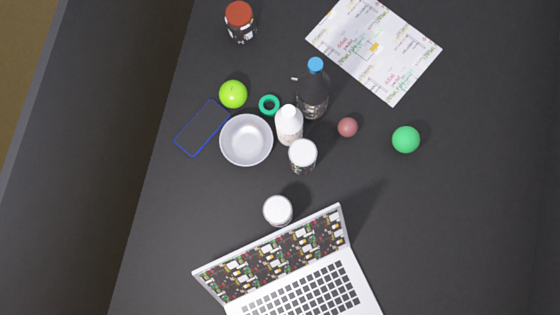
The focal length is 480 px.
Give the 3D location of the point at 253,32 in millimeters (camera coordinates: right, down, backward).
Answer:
(-69, -328, -1260)

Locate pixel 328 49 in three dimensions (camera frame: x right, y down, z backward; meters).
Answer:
(0.129, -0.289, -1.282)

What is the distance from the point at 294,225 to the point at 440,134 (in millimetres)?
483

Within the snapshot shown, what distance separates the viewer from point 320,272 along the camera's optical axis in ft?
3.790

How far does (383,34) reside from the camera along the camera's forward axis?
4.214 ft

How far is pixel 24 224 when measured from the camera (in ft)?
3.421

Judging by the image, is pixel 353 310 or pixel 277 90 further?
pixel 277 90

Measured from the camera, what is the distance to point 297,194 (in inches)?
47.53

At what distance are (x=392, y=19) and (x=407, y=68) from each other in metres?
0.145

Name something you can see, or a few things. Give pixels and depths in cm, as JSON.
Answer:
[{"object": "can", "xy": [277, 210], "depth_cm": 107.9}, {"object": "ball", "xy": [405, 139], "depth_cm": 115.9}]

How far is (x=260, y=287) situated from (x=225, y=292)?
94 millimetres

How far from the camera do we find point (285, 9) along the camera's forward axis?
1.310m

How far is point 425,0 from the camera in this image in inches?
51.18

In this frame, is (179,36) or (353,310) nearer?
(353,310)

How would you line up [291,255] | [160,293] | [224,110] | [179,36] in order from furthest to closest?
[179,36] > [224,110] > [160,293] > [291,255]

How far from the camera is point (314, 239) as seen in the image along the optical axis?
1.067 meters

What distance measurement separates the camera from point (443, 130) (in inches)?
48.27

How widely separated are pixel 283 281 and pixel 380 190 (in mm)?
326
